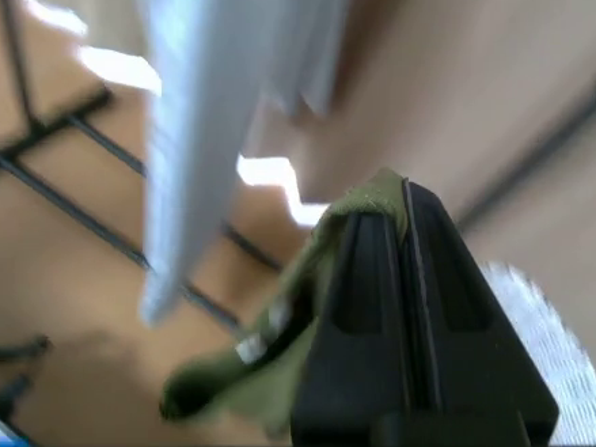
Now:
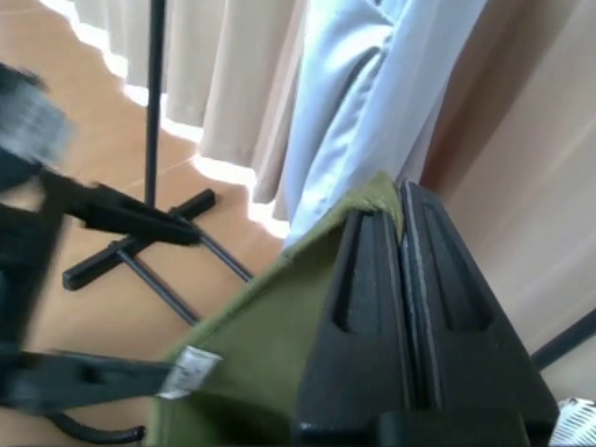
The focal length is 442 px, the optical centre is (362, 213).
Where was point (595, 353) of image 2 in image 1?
[512, 236]
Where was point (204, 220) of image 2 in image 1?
[98, 120]
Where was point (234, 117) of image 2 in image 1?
out of view
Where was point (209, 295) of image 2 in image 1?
[111, 200]
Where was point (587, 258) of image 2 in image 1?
[506, 138]
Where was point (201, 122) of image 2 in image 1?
[78, 0]
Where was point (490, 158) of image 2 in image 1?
[408, 29]
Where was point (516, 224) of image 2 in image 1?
[436, 105]
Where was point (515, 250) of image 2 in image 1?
[436, 134]
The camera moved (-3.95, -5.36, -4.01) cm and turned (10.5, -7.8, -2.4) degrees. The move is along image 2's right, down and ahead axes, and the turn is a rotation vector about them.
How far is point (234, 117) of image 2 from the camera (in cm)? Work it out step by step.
Match in image 1: out of view, so can't triangulate
Depth by eye ≈ 90.1 cm
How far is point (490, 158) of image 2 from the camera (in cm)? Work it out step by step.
Match in image 1: (408, 29)
Lens distortion: small
Without the rotation = (408, 29) rotated by (-10.5, 7.8, 2.4) degrees = (472, 118)
Parallax in y = 118 − 158 = -40 px
Pixels from centre = 118 − 213 = -95 px
Depth = (focal length × move down − pixels from centre × move ahead) ÷ parallax = (442 × (-5.36) − (-95) × (-4.01)) ÷ (-40) = (-2369.12 − 380.95) ÷ (-40) = -2750.07 ÷ (-40) = 68.8 cm
